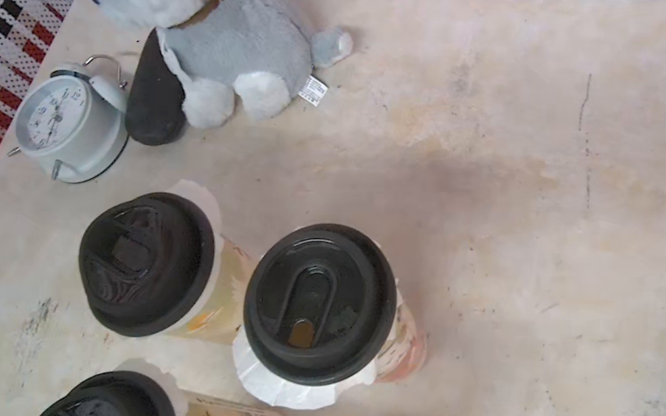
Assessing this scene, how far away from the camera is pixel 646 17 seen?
45.8 centimetres

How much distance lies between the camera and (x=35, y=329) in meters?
0.58

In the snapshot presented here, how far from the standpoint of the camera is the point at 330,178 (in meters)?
0.52

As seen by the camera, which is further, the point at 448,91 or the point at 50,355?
the point at 50,355

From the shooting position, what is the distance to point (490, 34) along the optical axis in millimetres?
523

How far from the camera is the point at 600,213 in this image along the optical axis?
0.39 metres

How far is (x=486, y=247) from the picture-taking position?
42.2 cm

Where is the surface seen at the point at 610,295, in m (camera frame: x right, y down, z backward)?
(0.248, 0.072, -0.360)

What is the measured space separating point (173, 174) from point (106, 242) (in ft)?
0.91

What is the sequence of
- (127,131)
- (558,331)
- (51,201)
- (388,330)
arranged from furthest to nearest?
(51,201)
(127,131)
(558,331)
(388,330)

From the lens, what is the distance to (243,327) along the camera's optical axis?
292mm

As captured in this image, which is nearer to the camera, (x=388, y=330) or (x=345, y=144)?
(x=388, y=330)

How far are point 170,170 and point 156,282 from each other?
12.77 inches

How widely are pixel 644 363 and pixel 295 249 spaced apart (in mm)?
303

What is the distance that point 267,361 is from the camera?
10.26 inches

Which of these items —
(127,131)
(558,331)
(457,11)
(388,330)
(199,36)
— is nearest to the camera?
(388,330)

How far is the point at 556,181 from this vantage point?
42.3 centimetres

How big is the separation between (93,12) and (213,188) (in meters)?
0.38

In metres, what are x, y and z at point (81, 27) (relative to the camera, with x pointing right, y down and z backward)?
(-0.347, -0.236, -0.785)

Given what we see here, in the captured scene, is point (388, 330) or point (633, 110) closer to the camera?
point (388, 330)

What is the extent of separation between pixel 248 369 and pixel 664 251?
14.20 inches

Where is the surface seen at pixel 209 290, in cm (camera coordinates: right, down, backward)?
(-7.8, 5.3, -32.4)

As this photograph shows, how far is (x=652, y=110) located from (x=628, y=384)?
0.26 metres
